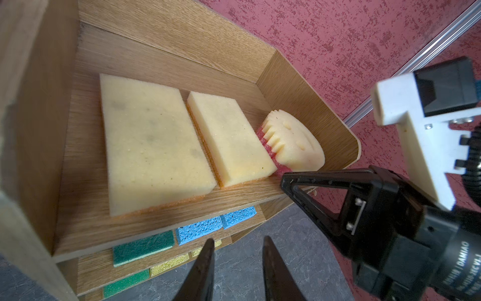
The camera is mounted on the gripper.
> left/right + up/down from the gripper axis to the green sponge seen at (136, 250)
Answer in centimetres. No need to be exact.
13 cm left and 11 cm down.
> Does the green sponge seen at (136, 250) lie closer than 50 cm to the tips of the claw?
Yes.
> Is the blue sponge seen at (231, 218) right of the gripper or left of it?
Left.
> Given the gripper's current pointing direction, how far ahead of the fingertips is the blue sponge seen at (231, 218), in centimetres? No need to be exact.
16 cm.
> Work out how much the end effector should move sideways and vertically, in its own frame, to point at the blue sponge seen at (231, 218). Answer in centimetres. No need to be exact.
1 cm left and 16 cm down.
